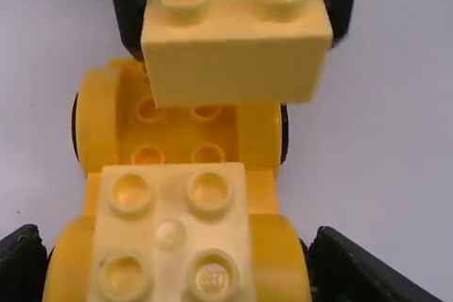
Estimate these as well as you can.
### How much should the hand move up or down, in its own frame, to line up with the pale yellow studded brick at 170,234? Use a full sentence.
On the wrist cam picture, the pale yellow studded brick at 170,234 is away from where the fingers aim, vertically, by 0.019 m up.

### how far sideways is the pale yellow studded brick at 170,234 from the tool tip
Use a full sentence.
The arm's lateral step to align the jaws with the pale yellow studded brick at 170,234 is 0.001 m to the left.

